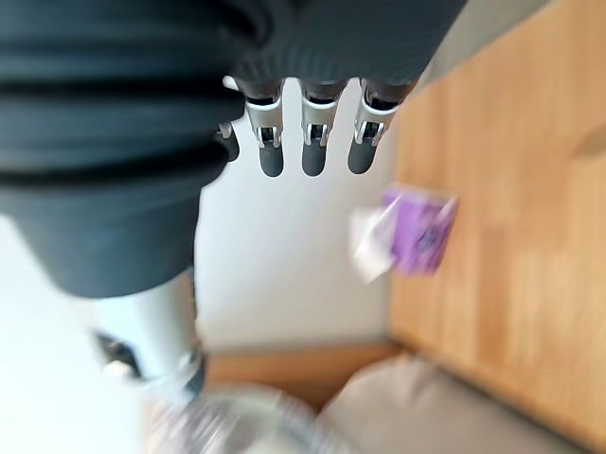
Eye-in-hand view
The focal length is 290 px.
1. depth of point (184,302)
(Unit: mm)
109 millimetres
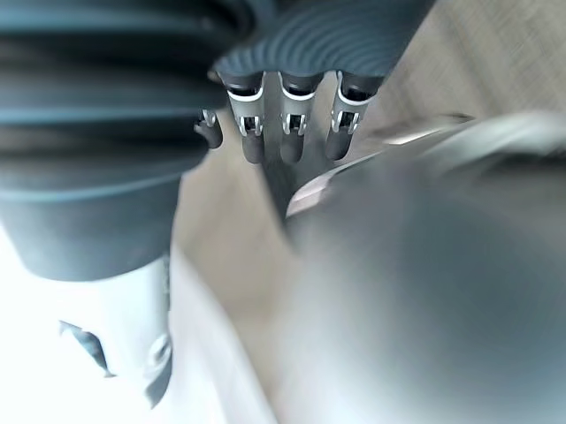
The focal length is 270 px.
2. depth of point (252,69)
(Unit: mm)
63 millimetres
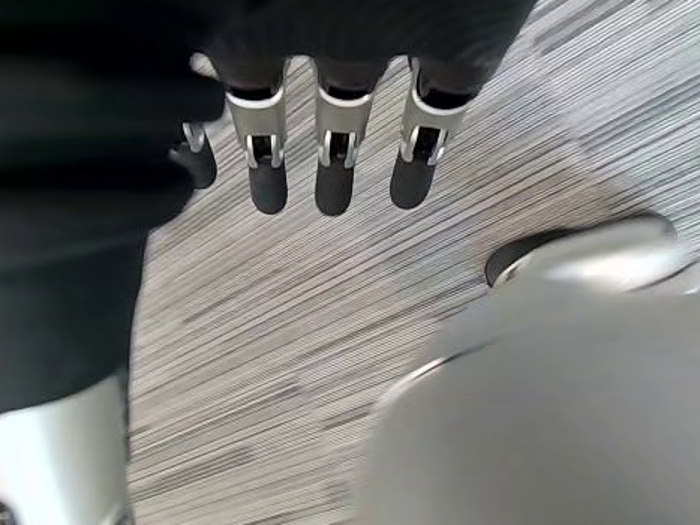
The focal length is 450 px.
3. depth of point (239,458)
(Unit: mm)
695 millimetres
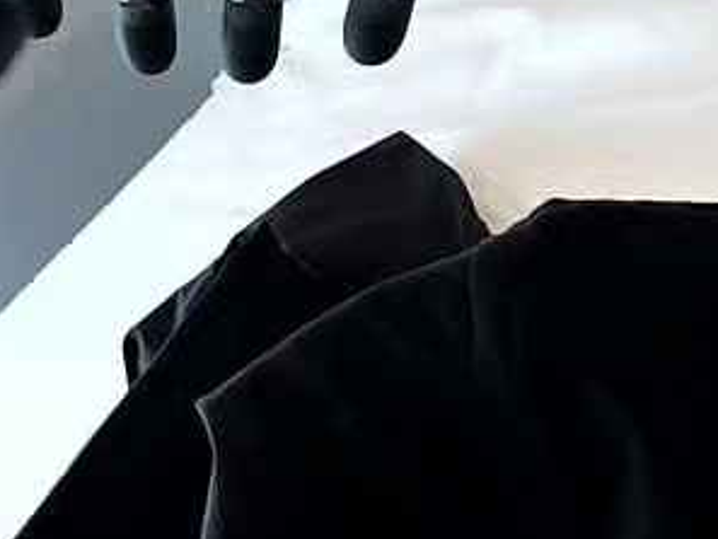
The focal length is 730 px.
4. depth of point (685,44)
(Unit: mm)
355 millimetres
